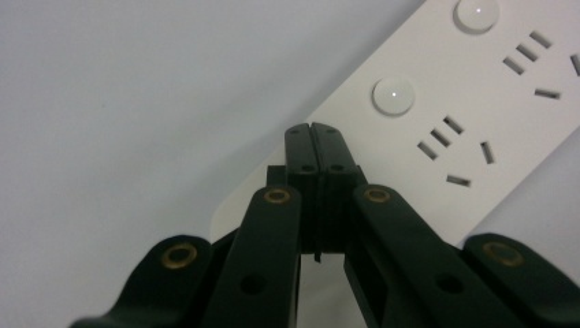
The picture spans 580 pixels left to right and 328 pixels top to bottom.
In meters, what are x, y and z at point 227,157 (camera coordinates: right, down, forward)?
(-0.031, -0.003, 0.146)

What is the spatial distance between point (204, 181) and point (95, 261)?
0.227ft

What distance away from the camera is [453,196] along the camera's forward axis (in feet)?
0.331

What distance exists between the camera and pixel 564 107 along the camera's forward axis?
0.328 feet

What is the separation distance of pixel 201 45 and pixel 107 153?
0.076 metres

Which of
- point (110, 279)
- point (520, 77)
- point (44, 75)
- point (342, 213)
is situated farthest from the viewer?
point (44, 75)

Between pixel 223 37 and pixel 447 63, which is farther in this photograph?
pixel 223 37

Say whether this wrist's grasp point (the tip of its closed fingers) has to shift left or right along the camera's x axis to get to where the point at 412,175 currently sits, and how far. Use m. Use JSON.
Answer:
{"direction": "right", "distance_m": 0.038}

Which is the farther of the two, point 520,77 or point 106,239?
point 106,239

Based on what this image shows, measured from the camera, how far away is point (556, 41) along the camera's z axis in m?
0.103

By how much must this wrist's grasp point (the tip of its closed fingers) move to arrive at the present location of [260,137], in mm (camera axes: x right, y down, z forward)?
(-19, -9, 38)

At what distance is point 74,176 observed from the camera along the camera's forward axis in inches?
6.19

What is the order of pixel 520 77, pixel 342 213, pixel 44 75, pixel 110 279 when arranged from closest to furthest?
pixel 342 213 → pixel 520 77 → pixel 110 279 → pixel 44 75

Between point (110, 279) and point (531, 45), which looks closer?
point (531, 45)

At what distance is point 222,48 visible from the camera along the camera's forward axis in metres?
0.156

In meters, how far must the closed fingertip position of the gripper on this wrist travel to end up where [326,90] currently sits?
0.050

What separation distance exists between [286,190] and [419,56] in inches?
2.96

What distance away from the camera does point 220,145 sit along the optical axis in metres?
0.148

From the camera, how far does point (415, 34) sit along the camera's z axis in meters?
0.111

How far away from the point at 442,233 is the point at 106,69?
185mm

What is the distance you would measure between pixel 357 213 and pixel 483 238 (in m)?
0.027

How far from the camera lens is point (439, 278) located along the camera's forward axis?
2.06 inches

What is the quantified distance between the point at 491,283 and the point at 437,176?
2.05 inches

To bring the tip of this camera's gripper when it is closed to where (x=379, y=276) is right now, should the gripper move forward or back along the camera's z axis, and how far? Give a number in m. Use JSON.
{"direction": "back", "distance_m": 0.045}

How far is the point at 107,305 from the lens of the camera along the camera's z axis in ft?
0.471

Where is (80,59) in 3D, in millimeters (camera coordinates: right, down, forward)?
(-121, -60, 169)

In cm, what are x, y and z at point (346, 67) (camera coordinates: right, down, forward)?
(2.8, -4.7, 14.5)
